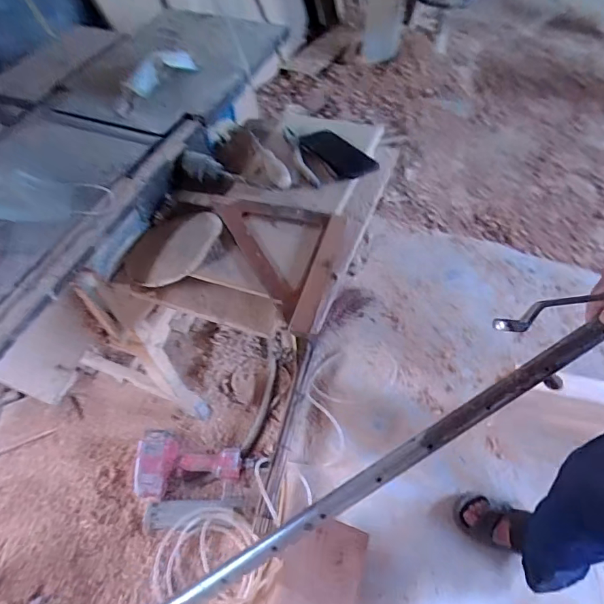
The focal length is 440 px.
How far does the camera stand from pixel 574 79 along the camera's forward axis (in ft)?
7.002

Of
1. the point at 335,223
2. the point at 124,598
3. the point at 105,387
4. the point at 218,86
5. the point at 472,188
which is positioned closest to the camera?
the point at 335,223

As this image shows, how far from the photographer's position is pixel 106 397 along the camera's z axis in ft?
4.070

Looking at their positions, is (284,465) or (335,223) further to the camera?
(284,465)

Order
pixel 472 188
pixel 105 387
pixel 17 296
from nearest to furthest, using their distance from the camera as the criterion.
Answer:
pixel 17 296 → pixel 105 387 → pixel 472 188

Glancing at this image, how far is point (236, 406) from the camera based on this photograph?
1.228 metres

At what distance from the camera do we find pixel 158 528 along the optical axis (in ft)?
3.417

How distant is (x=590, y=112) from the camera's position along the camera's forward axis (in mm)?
2068

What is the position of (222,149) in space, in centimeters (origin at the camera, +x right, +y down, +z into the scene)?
(-15.9, -30.7, 87.7)

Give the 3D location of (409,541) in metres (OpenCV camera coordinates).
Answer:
(0.262, 0.585, 1.068)

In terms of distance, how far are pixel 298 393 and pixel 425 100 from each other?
4.628 ft

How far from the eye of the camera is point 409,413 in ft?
4.066

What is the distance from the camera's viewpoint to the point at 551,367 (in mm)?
481

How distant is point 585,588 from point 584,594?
1.3 centimetres

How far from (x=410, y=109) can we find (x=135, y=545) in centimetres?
185.8

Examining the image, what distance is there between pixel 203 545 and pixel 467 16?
7.726ft

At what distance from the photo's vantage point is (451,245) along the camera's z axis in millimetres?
1626

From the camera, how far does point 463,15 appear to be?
198.2cm

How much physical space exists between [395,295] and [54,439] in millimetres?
1083

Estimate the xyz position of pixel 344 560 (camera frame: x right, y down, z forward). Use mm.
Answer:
(65, 398, 671)

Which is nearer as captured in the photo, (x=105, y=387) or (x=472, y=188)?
(x=105, y=387)

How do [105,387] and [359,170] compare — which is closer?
[359,170]

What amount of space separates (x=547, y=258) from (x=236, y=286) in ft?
4.602
